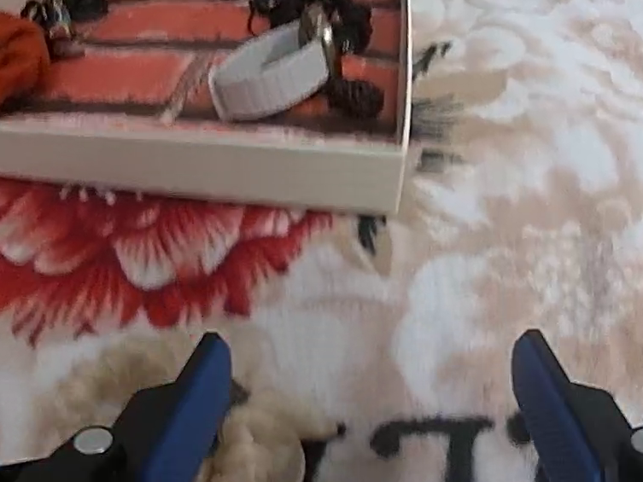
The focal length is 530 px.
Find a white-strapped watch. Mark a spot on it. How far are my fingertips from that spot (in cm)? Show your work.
Where the fingertips would meet: pixel (373, 342), depth ~ 12.9 cm
White-strapped watch: pixel (289, 63), depth ~ 23.9 cm
Ahead = object depth - fingertip depth = 23.9 - 12.9 = 11.0 cm
Right of the fingertips ~ -3.8 cm
Down from the fingertips ~ -9.9 cm
Total distance = sqrt(ahead**2 + right**2 + down**2) = sqrt(11.0**2 + (-3.8)**2 + (-9.9)**2) = 15.3 cm
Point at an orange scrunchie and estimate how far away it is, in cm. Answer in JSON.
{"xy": [8, 60], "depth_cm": 24.1}
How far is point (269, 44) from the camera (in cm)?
28.3
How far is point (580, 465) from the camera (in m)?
0.074
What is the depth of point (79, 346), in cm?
16.2
